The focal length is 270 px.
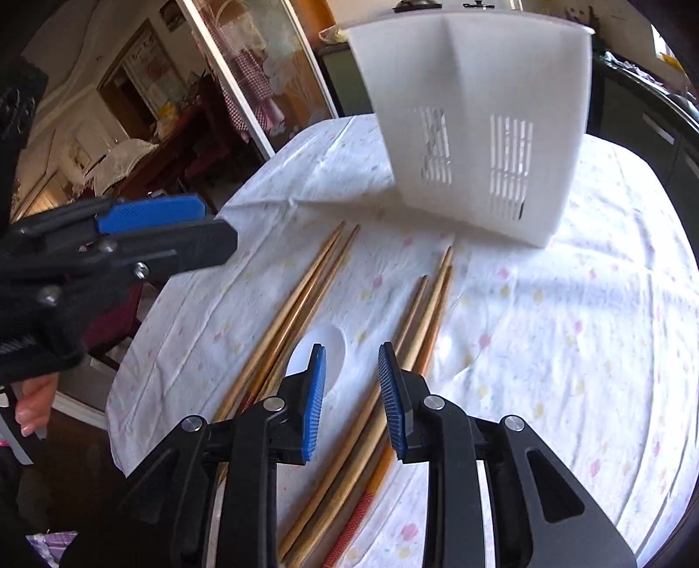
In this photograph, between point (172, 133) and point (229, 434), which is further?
point (172, 133)

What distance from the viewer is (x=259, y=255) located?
0.817 feet

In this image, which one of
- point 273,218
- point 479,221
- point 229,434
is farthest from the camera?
point 273,218

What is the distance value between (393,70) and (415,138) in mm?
51

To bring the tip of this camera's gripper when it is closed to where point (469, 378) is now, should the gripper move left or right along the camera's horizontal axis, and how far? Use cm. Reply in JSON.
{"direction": "right", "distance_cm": 6.7}

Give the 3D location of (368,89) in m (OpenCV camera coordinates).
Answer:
(0.014, -0.131, 0.142)

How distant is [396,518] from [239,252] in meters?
0.267

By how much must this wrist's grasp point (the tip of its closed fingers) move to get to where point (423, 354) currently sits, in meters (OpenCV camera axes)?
(0.043, 0.001, 0.017)

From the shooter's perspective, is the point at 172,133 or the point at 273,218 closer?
the point at 273,218

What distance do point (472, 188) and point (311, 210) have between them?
15.9cm

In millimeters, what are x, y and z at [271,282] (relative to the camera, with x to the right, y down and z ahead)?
(-64, -5, 223)

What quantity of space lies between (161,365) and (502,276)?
0.306 m

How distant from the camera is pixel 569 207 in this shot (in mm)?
169

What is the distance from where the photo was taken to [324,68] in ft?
4.277

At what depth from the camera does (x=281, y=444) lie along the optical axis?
0.066m

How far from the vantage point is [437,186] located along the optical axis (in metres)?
0.182

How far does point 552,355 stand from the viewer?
0.122m

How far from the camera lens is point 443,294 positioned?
0.164m

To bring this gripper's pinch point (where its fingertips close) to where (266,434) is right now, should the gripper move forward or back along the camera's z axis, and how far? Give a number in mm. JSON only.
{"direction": "back", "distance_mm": 64}

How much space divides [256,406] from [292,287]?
0.467 ft

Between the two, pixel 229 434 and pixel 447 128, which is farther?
pixel 447 128

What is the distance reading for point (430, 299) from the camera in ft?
0.534

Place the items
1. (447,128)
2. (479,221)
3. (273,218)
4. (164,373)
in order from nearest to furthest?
(447,128) < (479,221) < (164,373) < (273,218)

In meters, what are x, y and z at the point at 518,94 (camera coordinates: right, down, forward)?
(0.085, -0.097, 0.087)

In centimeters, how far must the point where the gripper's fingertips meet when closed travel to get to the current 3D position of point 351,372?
3.4

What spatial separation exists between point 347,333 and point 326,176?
0.201m

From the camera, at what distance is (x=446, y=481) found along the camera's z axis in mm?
47
